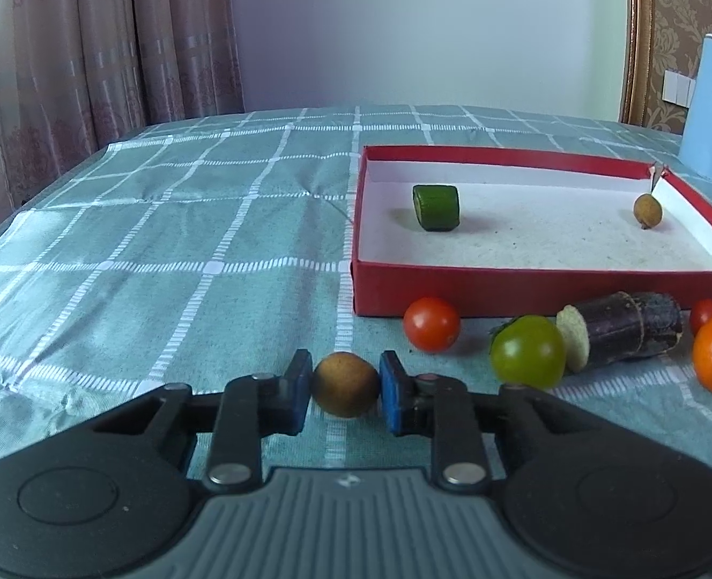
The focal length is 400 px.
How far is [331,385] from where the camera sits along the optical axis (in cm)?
13.9

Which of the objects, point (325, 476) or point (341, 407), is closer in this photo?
point (325, 476)

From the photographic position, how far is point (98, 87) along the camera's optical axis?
670 millimetres

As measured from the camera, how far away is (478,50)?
0.98 meters

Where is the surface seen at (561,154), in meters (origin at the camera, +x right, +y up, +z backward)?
(0.198, 0.126, -0.333)

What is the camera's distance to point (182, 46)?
967 mm

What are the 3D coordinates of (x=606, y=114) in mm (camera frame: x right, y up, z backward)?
(767, 515, -957)

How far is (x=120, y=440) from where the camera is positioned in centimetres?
6.5

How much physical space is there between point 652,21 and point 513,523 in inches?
48.61

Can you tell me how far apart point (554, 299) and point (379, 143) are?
323 mm

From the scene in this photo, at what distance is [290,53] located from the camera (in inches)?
44.08

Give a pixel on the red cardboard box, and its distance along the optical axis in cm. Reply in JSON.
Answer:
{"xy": [520, 290], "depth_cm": 19.2}

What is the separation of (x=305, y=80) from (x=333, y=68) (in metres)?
0.11

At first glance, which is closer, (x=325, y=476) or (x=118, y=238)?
(x=325, y=476)

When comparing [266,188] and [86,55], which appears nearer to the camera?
[266,188]

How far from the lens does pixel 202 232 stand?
293 mm

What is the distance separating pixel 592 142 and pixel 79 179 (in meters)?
0.72

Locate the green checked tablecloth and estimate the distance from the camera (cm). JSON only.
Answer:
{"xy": [145, 244], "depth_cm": 27.9}

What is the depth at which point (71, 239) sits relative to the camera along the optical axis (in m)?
0.29

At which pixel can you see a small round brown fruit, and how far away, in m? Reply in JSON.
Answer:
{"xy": [346, 389], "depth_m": 0.138}
